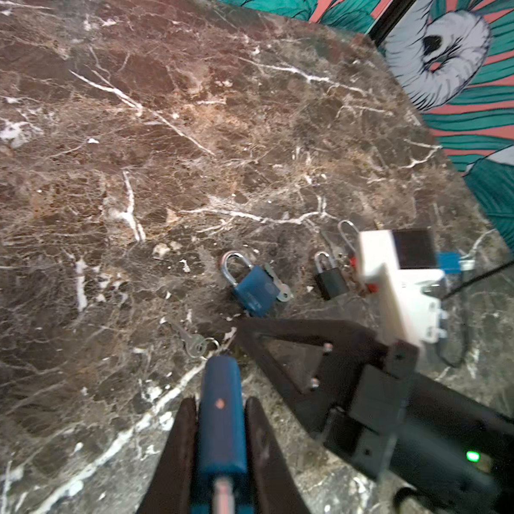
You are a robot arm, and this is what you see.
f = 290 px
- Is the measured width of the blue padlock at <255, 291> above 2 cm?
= yes
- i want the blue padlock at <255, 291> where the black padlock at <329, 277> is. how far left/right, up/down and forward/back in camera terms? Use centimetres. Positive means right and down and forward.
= [+8.7, -0.8, +4.6]
